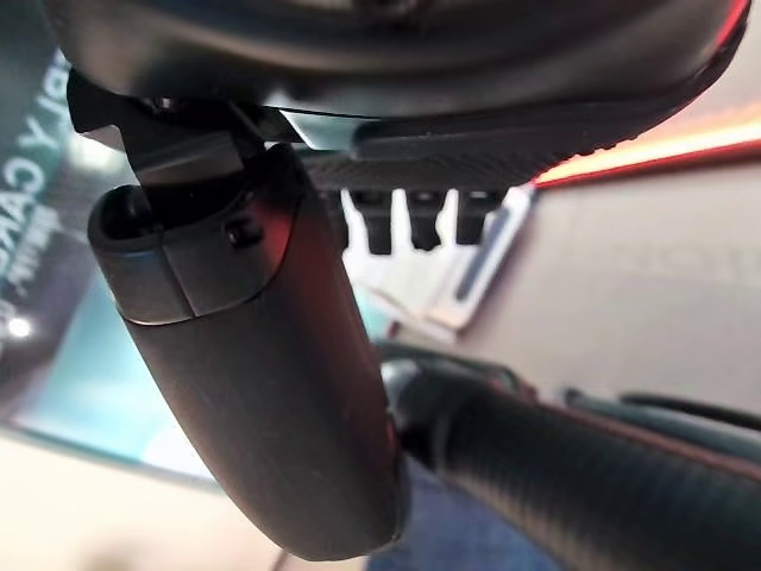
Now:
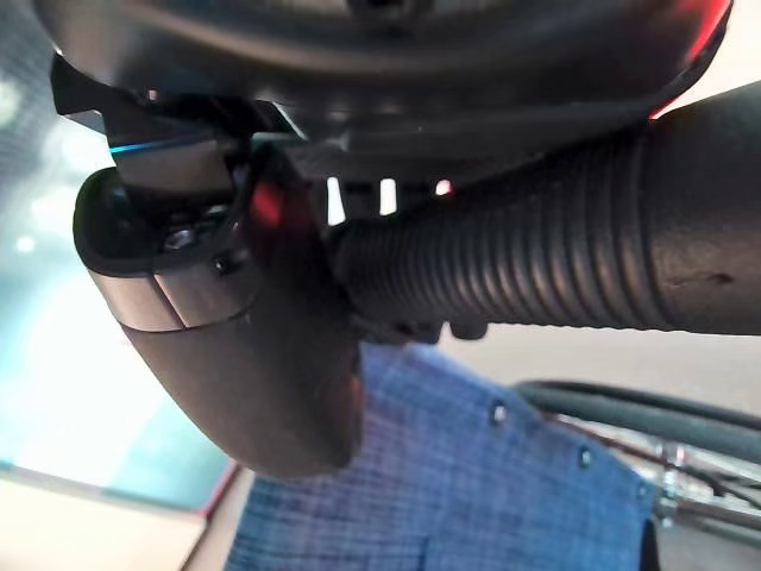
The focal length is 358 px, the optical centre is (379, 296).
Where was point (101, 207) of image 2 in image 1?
on the gripper
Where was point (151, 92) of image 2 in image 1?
on the gripper
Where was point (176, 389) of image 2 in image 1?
on the gripper
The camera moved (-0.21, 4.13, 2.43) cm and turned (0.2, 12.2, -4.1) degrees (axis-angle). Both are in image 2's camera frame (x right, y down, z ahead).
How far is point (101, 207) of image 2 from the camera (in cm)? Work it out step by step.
Match in image 1: it moves with the camera, so can't triangulate
Estimated depth ~ 6.2 cm
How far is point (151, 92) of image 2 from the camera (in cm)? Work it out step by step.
Match in image 1: it moves with the camera, so can't triangulate
Estimated depth ~ 5.3 cm
